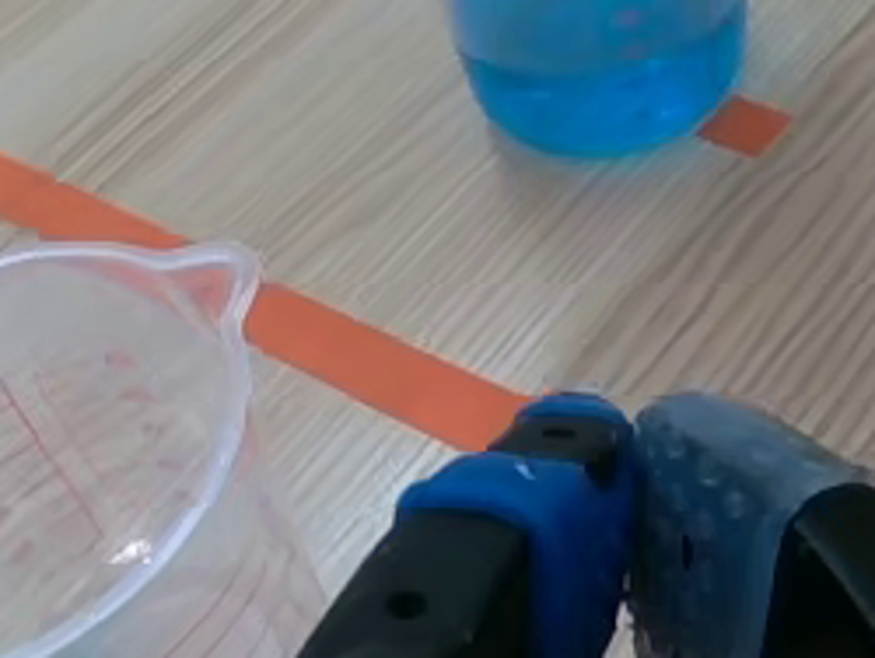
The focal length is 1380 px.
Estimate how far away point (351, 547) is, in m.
0.31
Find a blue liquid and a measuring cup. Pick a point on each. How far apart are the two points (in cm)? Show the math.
Blue liquid: pixel (600, 15), depth ~ 32.6 cm
Measuring cup: pixel (1, 530), depth ~ 28.1 cm
Difference in the image plane ~ 17.4 cm
Depth difference = 32.6 - 28.1 = 4.5 cm
Total distance = sqrt(difference in the image plane**2 + depth difference**2) = sqrt(17.4**2 + 4.5**2) = 18.0 cm
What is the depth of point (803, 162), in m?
0.36
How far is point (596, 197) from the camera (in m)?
0.36
